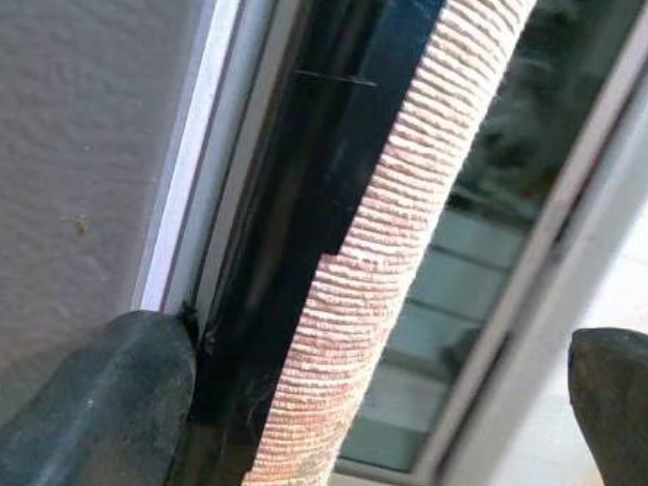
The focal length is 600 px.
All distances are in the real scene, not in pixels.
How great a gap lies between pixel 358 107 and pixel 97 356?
0.153 feet

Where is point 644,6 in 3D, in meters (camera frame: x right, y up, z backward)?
(0.559, 0.412, -1.053)

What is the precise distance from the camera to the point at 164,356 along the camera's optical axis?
8.1 centimetres

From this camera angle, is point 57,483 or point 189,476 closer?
point 57,483

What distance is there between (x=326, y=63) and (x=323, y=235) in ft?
0.08

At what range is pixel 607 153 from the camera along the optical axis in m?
1.11

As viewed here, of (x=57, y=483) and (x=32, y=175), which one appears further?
(x=32, y=175)

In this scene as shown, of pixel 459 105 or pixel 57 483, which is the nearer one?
pixel 57 483

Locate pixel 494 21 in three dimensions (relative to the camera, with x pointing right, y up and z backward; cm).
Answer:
(2.3, 3.0, -8.1)

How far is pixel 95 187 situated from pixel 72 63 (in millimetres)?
19

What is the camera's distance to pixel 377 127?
8.1 centimetres

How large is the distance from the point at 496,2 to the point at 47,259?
0.256ft

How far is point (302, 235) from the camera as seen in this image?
85mm

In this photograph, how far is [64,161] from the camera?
0.301ft

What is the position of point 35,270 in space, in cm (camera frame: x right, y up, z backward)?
(-4.8, -0.5, -9.9)

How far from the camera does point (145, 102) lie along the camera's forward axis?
9.1 cm

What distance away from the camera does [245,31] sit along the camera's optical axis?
0.08 m

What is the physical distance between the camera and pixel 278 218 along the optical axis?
85 millimetres

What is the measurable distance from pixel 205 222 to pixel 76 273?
2.7 cm

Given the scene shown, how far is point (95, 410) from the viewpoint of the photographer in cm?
6.4

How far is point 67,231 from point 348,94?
50mm
